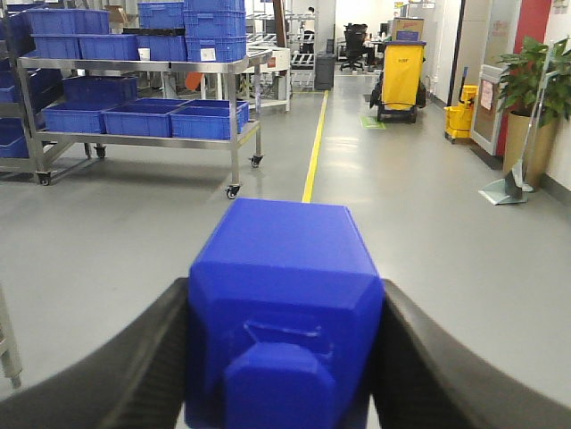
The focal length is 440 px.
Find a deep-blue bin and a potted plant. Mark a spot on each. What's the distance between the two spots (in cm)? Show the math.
Deep-blue bin: at (284, 274), depth ≈ 12.7 cm
Potted plant: at (520, 79), depth ≈ 300.1 cm
Offset across the image ≈ 177.6 cm
Depth offset = 300.1 - 12.7 = 287.4 cm
Distance = sqrt(offset across the image^2 + depth offset^2) = sqrt(177.6^2 + 287.4^2) = 337.8 cm
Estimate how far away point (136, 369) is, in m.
0.07
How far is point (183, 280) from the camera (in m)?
0.11
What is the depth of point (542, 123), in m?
2.95
